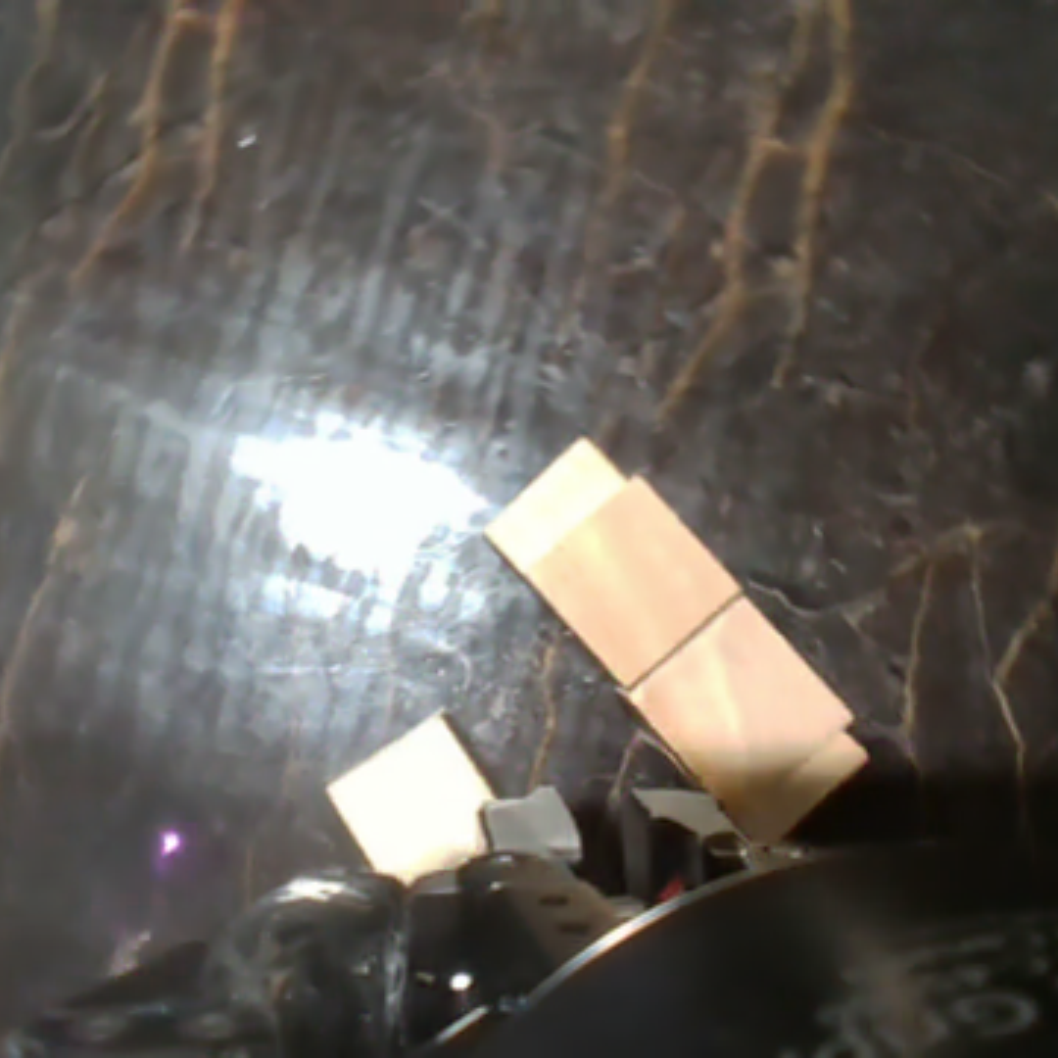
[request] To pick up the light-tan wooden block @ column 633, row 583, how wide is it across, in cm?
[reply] 2.9cm
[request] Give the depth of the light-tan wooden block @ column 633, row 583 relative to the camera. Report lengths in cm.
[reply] 25.5cm
